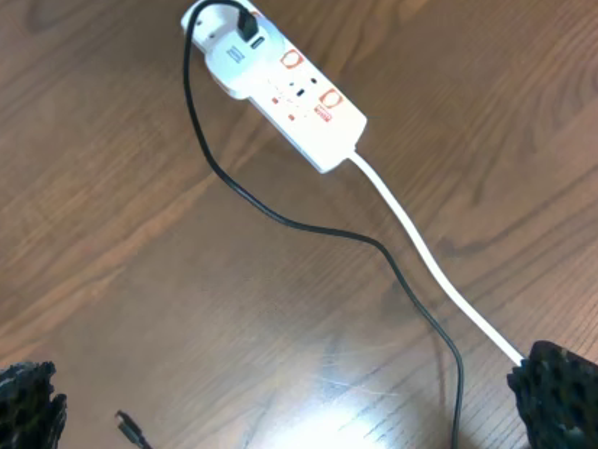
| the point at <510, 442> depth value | 17 in |
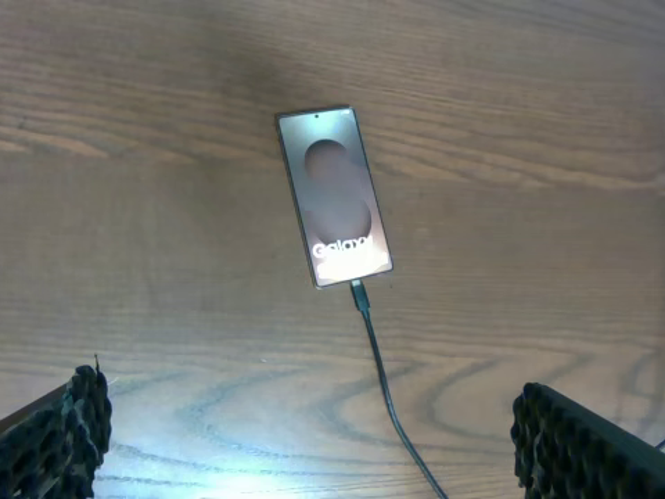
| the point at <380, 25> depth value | 18 in |
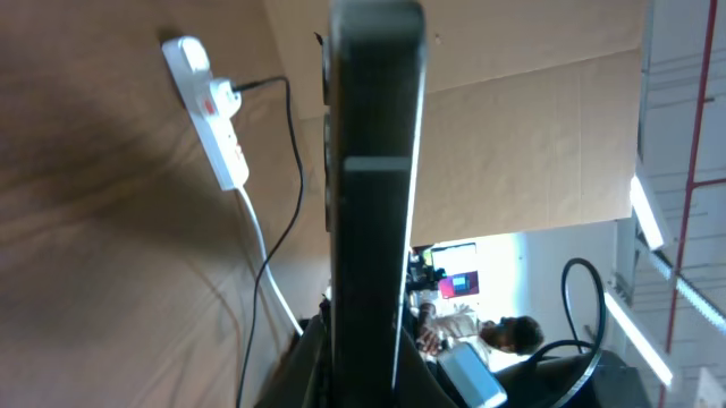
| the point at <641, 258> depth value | 133 in |
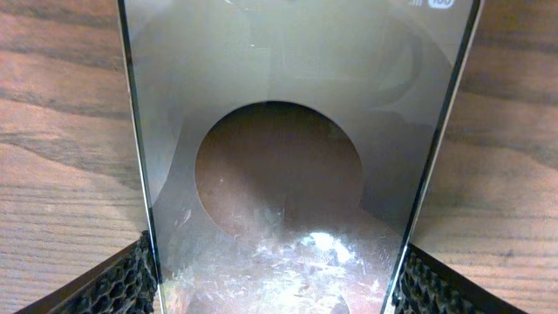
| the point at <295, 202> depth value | 3 in |
